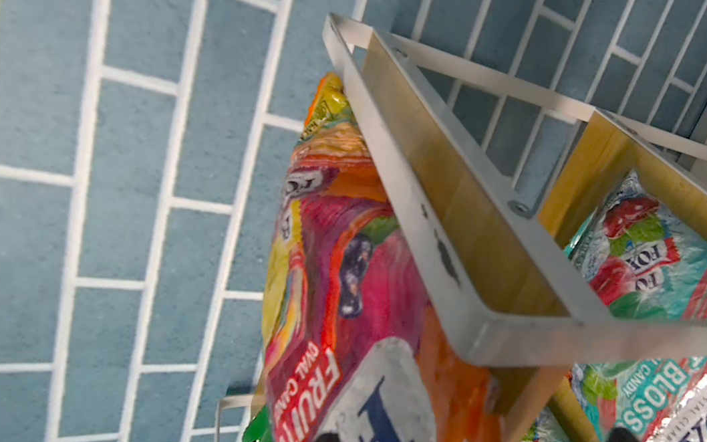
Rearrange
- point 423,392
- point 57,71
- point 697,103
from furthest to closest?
point 697,103, point 57,71, point 423,392

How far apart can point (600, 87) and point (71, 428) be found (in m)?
0.476

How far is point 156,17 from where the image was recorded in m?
0.272

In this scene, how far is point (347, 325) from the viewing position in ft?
0.450

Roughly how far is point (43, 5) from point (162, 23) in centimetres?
4.9

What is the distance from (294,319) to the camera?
0.532 feet

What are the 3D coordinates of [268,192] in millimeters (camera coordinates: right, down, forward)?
(-54, -19, 335)

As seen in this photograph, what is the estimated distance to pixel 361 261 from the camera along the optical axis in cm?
13.2

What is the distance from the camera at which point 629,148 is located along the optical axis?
268 millimetres

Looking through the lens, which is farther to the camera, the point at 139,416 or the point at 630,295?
the point at 139,416

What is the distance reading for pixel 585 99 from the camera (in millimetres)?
352

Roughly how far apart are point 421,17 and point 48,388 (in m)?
0.344

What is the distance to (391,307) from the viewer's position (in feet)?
0.398

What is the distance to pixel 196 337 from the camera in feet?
1.241

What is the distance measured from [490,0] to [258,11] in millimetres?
154

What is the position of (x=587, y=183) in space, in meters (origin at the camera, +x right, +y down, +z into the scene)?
(0.171, -0.025, 0.300)

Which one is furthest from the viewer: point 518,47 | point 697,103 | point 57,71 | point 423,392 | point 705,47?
point 697,103

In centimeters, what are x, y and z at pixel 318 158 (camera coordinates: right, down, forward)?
(-1.1, -2.2, 17.4)

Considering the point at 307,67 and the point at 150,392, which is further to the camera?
the point at 150,392

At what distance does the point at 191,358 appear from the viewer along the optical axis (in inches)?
15.21

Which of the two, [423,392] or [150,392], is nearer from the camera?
[423,392]

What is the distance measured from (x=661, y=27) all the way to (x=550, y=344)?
1.257 feet

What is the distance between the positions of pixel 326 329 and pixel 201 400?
0.299 meters
